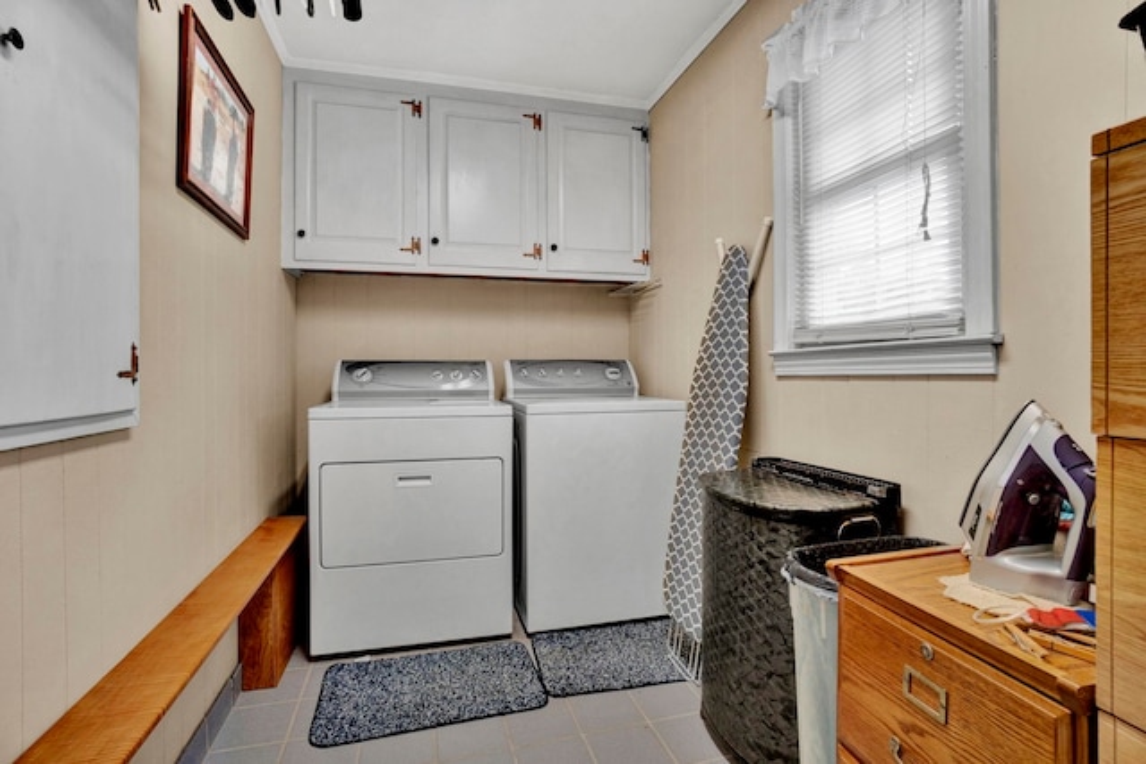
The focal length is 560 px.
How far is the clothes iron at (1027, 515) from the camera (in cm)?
96.6
